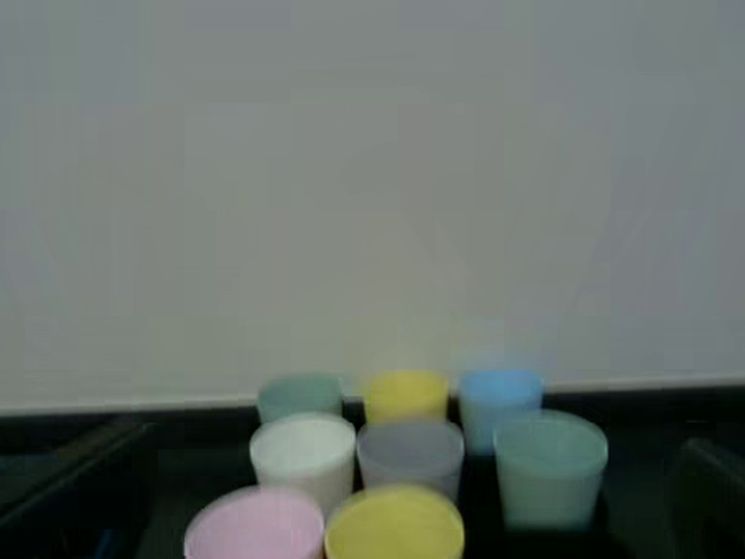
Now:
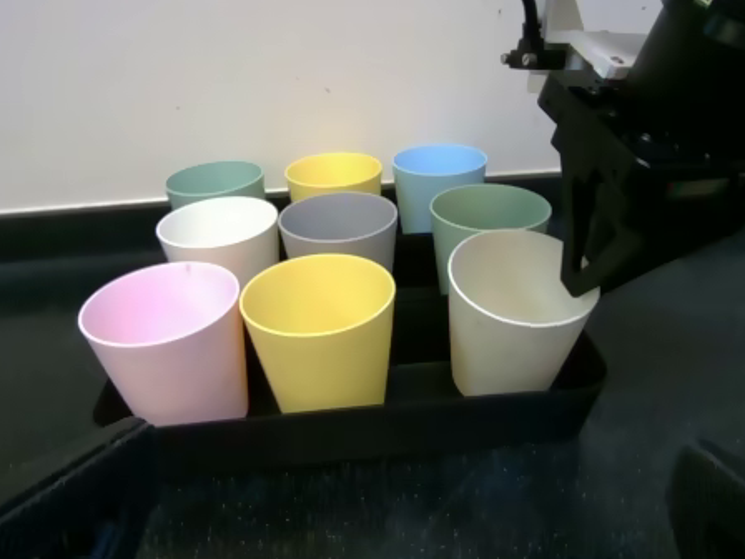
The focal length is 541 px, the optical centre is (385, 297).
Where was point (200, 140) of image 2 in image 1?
[288, 355]
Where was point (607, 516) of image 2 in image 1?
out of view
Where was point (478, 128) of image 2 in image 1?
[535, 351]
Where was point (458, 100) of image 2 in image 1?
[516, 327]
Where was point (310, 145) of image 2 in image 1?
[383, 362]
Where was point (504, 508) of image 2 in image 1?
out of view
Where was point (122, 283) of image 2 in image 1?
[223, 516]
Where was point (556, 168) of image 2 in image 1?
[610, 387]
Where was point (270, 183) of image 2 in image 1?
[345, 394]
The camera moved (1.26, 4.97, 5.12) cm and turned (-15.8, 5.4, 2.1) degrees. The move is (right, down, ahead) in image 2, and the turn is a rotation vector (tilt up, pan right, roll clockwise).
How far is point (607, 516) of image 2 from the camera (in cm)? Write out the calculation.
In image 1: out of view, so can't triangulate
Estimated depth ~ 24.8 cm
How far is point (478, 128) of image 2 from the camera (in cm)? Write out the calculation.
In image 1: (535, 351)
Lens distortion: small
Corrected for the turn = (535, 351) rotated by (15.8, -5.4, -2.1) degrees = (482, 196)
Disparity in y = 196 - 128 = 68 px
Pixels from centre = 196 - 297 = -101 px
Depth = (focal length * move down - pixels from centre * move ahead) / disparity = (541 * 4.97 - (-101) * 5.12) / 68 = (2688.77 - (-517.12)) / 68 = 3205.89 / 68 = 47.1 cm
